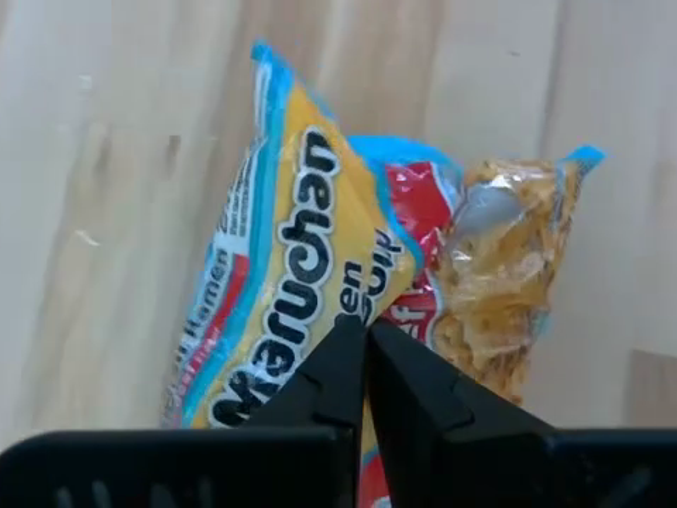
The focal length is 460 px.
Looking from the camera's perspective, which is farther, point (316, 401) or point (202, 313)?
point (202, 313)

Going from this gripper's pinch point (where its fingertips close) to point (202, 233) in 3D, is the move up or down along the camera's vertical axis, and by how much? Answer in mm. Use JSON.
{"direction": "up", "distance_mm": 28}

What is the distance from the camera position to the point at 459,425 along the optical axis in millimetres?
59

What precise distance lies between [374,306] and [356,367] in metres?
0.041

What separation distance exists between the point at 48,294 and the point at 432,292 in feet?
0.479

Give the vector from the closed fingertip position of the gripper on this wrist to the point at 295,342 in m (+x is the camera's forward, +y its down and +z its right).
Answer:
(0.004, 0.002, -0.017)

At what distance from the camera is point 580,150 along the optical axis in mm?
173

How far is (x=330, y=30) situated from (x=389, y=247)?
0.109 meters

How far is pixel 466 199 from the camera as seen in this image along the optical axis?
0.137 m

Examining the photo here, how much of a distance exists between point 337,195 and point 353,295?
2.7 centimetres

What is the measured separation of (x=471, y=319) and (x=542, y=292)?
0.024 m

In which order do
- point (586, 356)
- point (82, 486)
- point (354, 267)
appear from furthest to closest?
1. point (586, 356)
2. point (354, 267)
3. point (82, 486)

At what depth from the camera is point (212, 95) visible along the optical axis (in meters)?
0.181

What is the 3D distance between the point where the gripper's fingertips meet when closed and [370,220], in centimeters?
3.2

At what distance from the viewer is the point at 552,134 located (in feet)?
0.583

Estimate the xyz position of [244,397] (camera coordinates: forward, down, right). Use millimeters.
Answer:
(113, 36, -23)

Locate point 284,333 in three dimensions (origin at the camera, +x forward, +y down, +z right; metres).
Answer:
(0.114, 0.020, -0.014)

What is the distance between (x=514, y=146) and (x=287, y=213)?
10.4 cm

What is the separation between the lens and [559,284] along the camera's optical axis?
6.73 inches

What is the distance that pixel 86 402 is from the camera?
168 mm

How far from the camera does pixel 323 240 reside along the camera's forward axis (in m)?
0.118

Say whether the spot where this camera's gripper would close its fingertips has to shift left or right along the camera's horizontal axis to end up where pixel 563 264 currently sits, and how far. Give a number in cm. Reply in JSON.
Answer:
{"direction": "right", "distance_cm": 7.7}

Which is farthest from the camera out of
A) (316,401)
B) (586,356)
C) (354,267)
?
(586,356)

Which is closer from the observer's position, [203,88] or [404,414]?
[404,414]

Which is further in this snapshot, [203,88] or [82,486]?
[203,88]

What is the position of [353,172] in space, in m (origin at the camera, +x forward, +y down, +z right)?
(0.124, -0.022, 0.004)

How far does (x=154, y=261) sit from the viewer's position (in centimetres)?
17.4
